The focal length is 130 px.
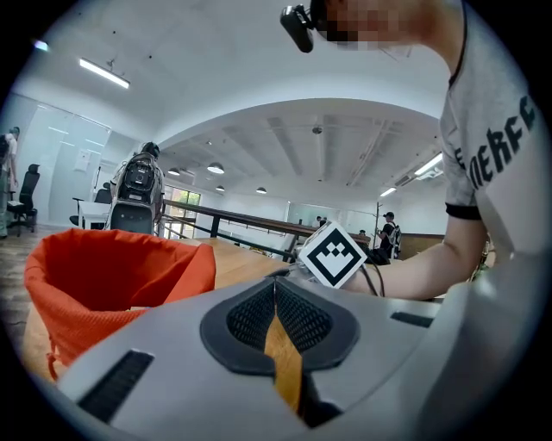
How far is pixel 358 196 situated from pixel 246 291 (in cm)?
615.3

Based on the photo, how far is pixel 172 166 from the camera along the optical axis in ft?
14.780

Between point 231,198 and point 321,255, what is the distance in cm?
701.8

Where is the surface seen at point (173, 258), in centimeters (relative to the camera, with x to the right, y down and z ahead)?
(-14.2, 5.9, 15.0)

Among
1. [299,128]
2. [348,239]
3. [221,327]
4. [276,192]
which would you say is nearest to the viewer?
[221,327]

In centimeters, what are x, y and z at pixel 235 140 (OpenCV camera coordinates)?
(-118.4, -225.7, 344.5)

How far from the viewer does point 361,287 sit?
155mm

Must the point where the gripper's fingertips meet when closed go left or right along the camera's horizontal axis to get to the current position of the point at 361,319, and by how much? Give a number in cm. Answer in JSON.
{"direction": "right", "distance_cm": 3.7}

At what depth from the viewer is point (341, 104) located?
87.5 cm

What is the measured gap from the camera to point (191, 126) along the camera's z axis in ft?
4.963

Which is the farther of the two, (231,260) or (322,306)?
(231,260)

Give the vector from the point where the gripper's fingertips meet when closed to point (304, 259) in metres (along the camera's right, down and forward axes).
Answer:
(0.027, -0.002, 0.037)

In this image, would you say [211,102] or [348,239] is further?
[211,102]

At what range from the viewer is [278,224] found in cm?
94.4

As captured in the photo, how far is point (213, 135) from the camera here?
10.601 feet

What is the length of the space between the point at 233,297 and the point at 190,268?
59 millimetres

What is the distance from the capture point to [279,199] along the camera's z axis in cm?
602.6

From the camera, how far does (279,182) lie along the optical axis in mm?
5900

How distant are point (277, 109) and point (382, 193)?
5.741m

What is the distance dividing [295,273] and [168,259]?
7.26 inches

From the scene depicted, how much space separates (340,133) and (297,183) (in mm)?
3288

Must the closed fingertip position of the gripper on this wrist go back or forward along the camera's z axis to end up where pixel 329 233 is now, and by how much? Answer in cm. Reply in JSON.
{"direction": "forward", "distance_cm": 3.9}

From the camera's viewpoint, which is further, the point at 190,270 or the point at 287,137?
the point at 287,137

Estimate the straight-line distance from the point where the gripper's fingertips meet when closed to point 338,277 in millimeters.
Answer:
73

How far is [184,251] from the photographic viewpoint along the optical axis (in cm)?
15.2

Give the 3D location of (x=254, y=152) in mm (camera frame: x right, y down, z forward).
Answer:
(-686, -2123, 3965)

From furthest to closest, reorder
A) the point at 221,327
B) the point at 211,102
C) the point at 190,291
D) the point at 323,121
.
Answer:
1. the point at 323,121
2. the point at 211,102
3. the point at 190,291
4. the point at 221,327
